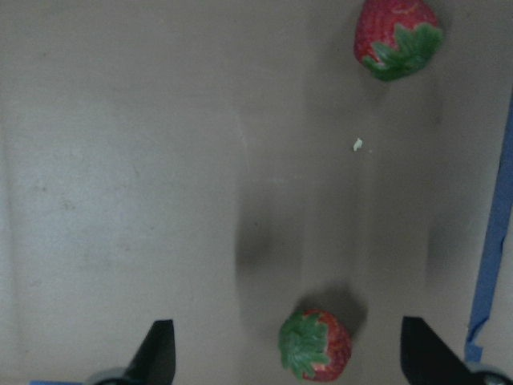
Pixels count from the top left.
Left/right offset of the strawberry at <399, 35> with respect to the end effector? Right 3.9 cm.
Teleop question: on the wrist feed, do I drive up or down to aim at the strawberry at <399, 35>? Up.
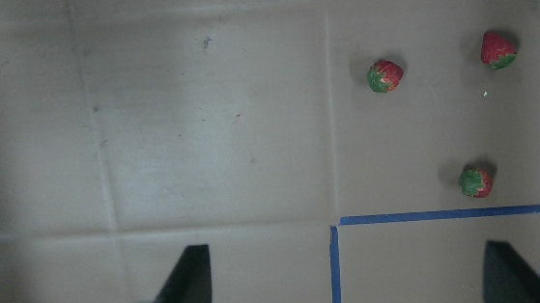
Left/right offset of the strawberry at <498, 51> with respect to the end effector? Right 16.4 cm.
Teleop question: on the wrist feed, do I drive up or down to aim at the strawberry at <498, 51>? Up.
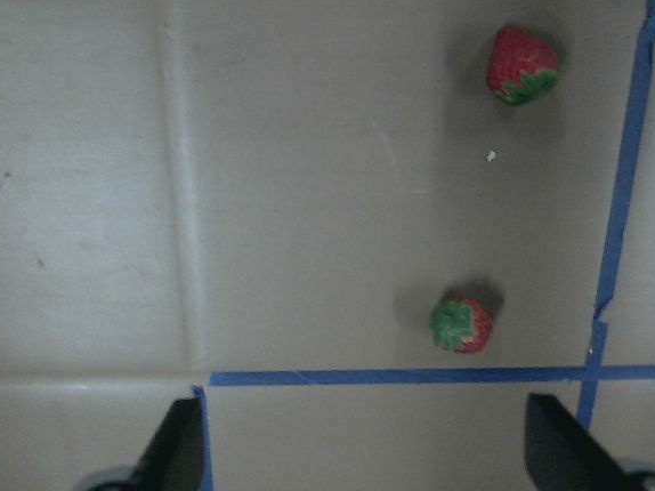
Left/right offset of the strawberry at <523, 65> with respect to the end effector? Right 7.7 cm.
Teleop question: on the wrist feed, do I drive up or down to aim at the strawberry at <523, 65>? Up.
